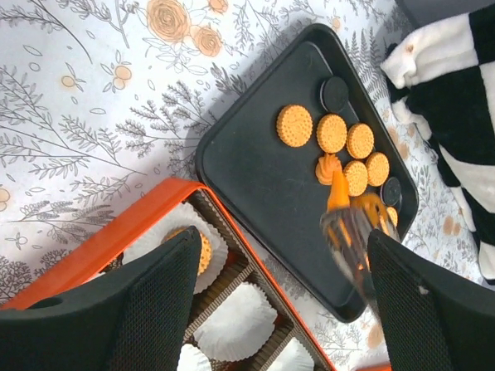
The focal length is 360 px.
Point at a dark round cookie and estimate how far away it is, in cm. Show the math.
Pixel: (333, 88)
Edges: (334, 76), (334, 112)
Size in the image = 112 - 76 = 36 px
Actual size ~ 4.3 cm
Depth = focal length * actual size / size in the image = 360 * 4.3 / 36 = 43.0 cm
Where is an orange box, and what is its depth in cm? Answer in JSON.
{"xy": [80, 266], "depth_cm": 26.1}
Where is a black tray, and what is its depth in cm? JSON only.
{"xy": [258, 172], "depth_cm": 39.8}
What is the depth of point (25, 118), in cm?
26.0
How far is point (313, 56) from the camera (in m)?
0.428
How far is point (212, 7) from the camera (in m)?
0.343
